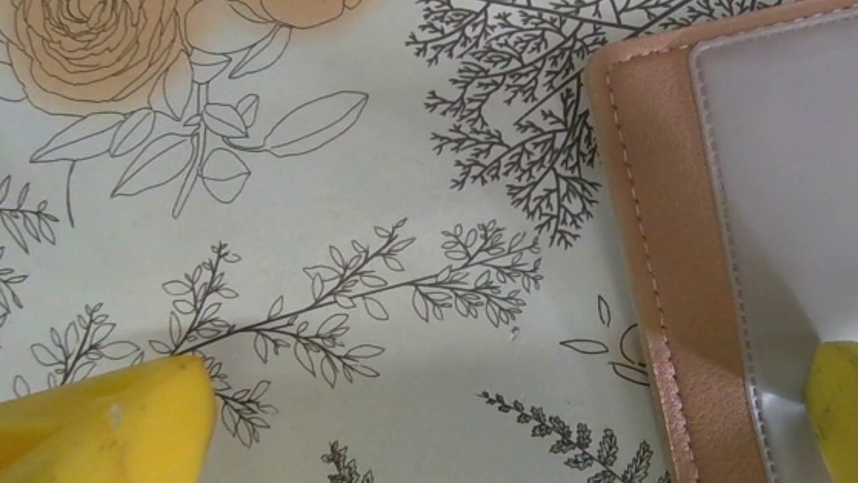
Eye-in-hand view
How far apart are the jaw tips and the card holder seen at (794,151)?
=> about 0.058 metres
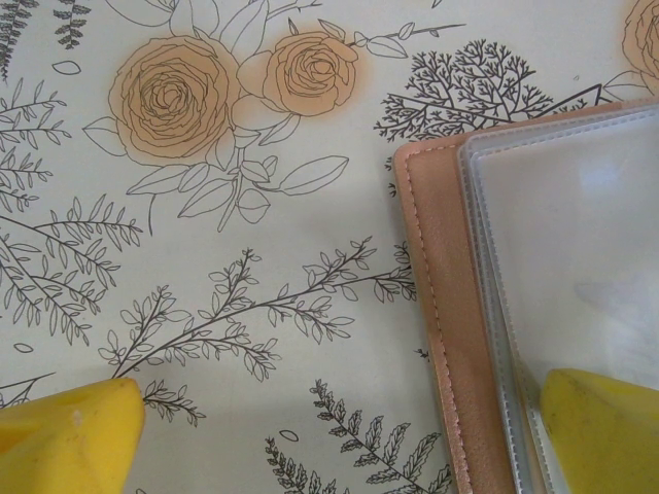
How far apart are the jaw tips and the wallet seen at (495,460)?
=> about 0.043 metres
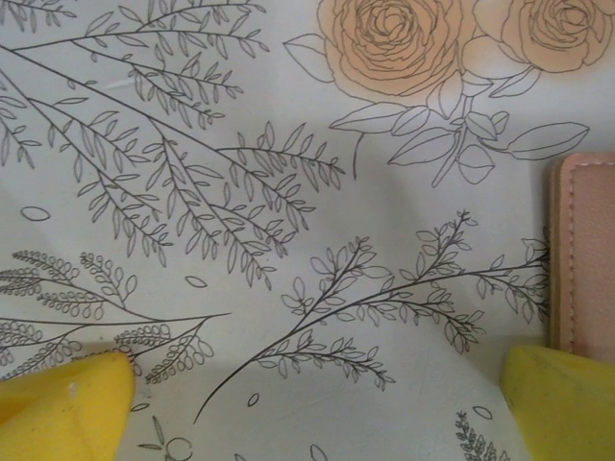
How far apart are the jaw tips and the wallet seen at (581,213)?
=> about 0.076 metres
